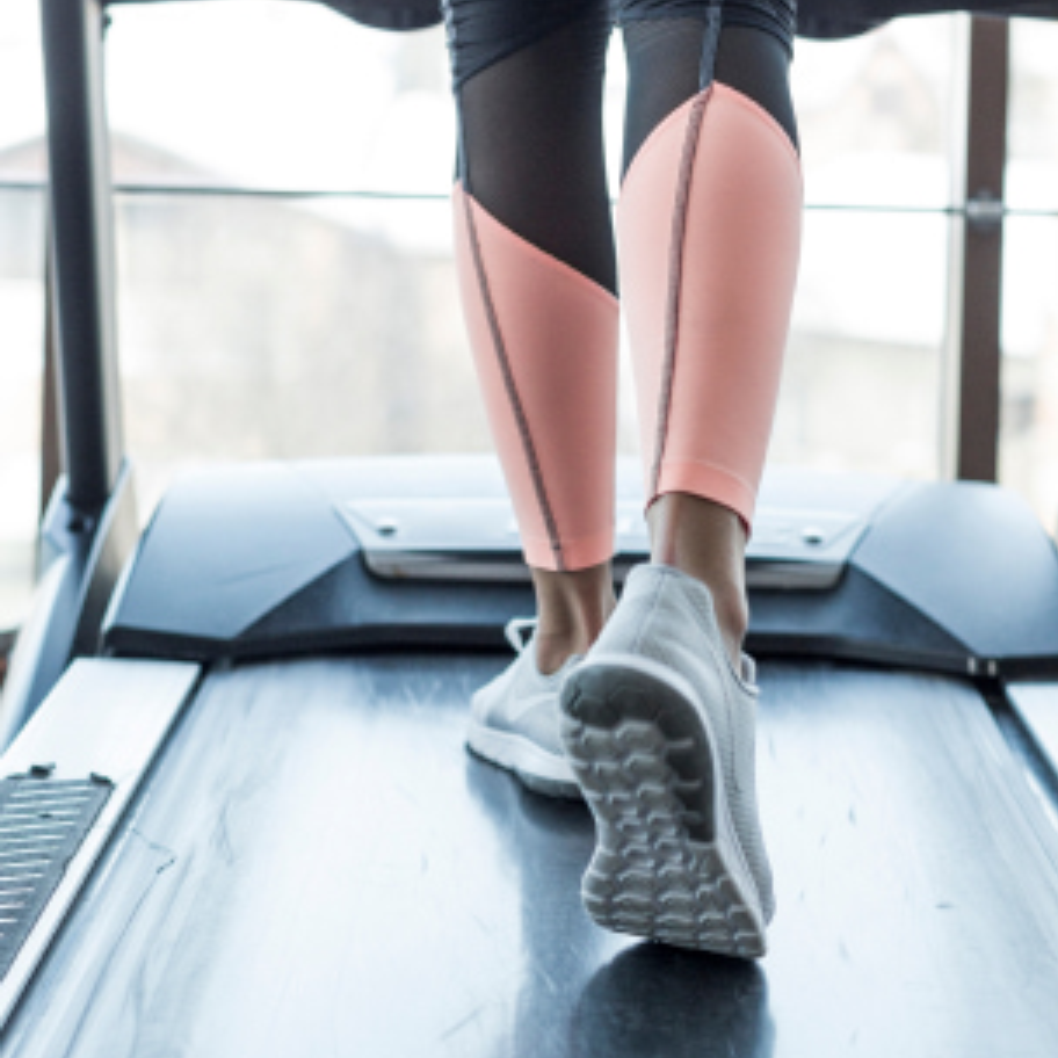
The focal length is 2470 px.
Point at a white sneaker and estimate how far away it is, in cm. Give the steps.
Location: (669, 770)
Edges: (642, 565), (694, 944)
Apparent size = √((694 - 642)² + (944 - 565)²) = 383 px
True size ≈ 21.6 cm
Distance = focal length × true size / apparent size = 2470 × 21.6 / 383 = 139.3 cm
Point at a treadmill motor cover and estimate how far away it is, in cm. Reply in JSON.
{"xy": [475, 569], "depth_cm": 211.2}
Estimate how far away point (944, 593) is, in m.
2.09
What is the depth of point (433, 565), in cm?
211.1
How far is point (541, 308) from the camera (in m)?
1.59
